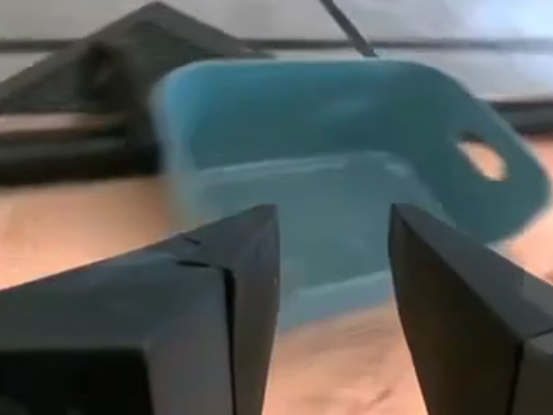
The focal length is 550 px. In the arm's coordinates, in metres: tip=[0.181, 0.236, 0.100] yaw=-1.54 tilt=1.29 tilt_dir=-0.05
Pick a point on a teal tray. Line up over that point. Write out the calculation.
Teal tray: at (328, 163)
Going straight down, the gripper lands: below the picture
Error right in the picture ≈ 0.040 m
Error up in the picture ≈ 0.148 m
Picture right, in the arm's axes = (cos(yaw), sin(yaw)) = (cos(-1.54), sin(-1.54)) = (0.031, -1.000)
Picture up, in the arm's axes = (-sin(yaw), cos(yaw)) = (1.000, 0.031)
Move = error right * picture right + error up * picture up = 0.040 * (0.031, -1.000) + 0.148 * (1.000, 0.031) = (0.149, -0.035) m
New position = tip + move = (0.181, 0.236) + (0.149, -0.035) = (0.330, 0.201) m
Length of the move = sqrt(0.149^2 + (-0.035)^2) = 0.153 m
Already lined up (within 0.02 m)? 0.153 >= 0.02, so no
